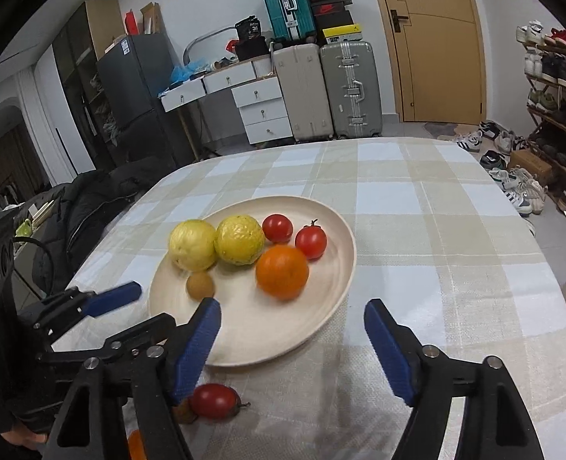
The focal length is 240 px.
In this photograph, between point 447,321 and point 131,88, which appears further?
point 131,88

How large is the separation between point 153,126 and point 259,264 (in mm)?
2253

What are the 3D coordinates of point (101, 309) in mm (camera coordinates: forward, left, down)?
(98, 99, 41)

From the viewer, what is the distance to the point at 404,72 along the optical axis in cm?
165.1

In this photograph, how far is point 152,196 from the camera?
0.487m

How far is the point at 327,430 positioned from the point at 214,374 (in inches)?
3.76

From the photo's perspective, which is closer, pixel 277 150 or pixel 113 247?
pixel 113 247

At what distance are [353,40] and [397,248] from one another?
1745mm

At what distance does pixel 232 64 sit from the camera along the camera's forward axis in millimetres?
1515

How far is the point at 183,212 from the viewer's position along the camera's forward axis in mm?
379

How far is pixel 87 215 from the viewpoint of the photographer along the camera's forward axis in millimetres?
600

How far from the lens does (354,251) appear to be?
18.5cm

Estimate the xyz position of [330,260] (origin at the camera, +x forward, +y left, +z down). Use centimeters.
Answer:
(21.7, -4.4, 2.8)

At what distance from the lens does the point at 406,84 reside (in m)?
1.723

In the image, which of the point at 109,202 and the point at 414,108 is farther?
the point at 414,108

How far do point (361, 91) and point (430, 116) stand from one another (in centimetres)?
100.4

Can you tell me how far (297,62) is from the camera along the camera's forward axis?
4.546 feet

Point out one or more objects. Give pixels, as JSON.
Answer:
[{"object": "plate", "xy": [321, 313]}]
